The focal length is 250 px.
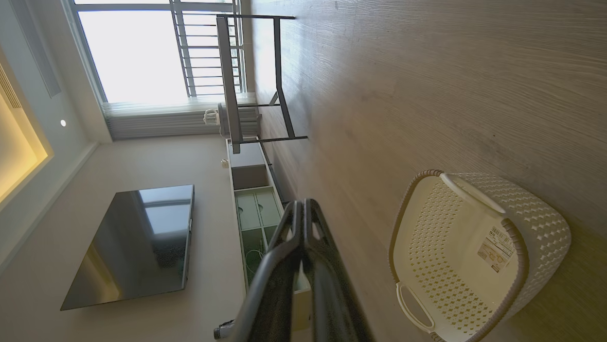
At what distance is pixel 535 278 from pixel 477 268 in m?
0.216

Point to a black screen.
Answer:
(131,243)

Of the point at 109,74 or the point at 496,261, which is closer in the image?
the point at 496,261

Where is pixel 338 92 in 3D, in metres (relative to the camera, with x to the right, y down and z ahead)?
(0.155, -0.350, 1.137)

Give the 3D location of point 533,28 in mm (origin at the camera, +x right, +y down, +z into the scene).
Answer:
(368, -228, 389)

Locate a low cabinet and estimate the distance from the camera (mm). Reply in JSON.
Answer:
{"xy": [255, 207], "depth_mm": 1828}

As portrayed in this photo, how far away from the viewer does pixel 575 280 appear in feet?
1.215

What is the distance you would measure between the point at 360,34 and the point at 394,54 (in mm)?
227

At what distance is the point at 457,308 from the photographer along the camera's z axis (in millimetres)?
528

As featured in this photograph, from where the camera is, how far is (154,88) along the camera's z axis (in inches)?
135.84

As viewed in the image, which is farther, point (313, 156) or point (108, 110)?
point (108, 110)

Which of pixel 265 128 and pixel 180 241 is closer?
pixel 180 241

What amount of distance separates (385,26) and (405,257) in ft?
2.157

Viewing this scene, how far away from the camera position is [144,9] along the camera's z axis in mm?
2990

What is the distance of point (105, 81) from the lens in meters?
3.256

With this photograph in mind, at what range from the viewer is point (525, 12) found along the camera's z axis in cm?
39.5

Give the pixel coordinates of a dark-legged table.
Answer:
(261, 79)

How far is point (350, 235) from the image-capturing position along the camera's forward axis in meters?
1.169

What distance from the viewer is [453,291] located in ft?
1.821

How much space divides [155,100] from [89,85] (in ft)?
2.484
